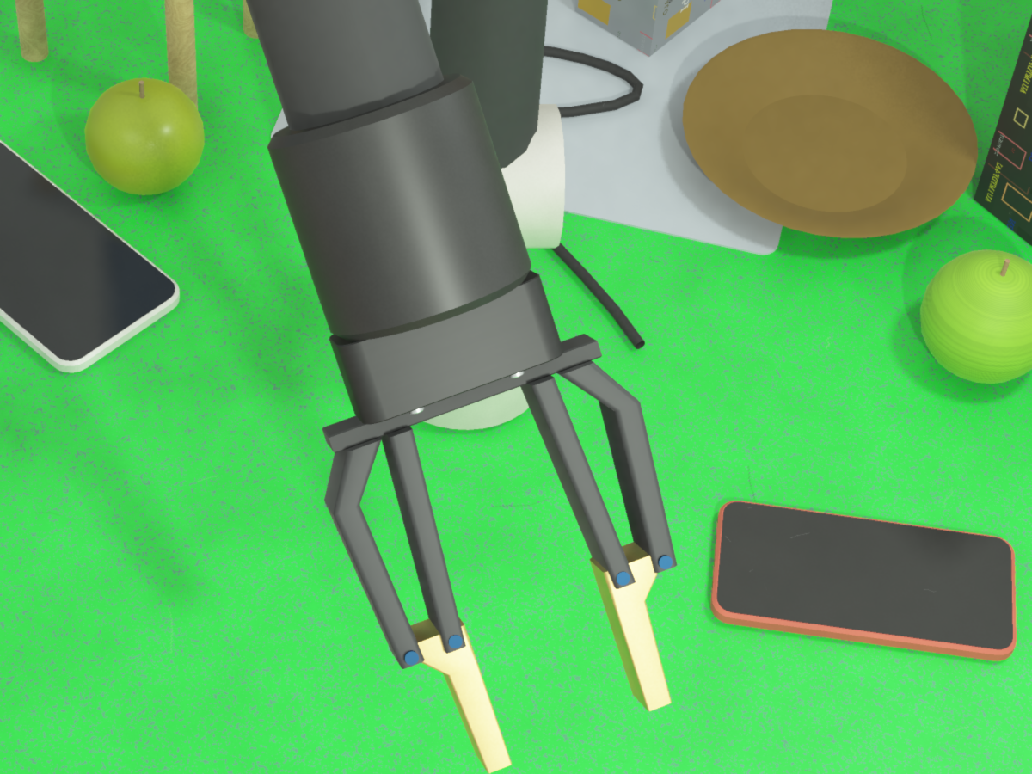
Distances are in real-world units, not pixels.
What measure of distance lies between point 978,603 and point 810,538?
0.08m

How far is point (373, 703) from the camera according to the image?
1.07 metres

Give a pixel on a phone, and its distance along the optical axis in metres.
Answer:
(864,580), 1.122 metres

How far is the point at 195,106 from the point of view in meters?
1.29

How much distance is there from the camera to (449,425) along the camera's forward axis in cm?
116.6

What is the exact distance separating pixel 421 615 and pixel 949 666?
24.4cm

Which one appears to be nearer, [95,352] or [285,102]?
[285,102]

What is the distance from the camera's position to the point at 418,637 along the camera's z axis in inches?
30.59

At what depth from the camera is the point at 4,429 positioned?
115.2cm

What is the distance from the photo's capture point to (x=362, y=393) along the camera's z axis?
2.467 feet

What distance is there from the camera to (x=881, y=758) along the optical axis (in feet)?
3.51

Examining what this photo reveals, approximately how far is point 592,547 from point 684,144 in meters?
0.56

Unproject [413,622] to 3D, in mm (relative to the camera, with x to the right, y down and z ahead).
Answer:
(-47, 108, 1099)

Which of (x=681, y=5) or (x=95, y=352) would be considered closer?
(x=95, y=352)

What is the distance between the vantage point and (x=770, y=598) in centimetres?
111.2

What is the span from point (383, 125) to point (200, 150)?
0.54 meters

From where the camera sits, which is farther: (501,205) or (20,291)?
(20,291)

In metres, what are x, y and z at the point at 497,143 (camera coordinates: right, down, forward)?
(-0.008, -0.107, 1.053)
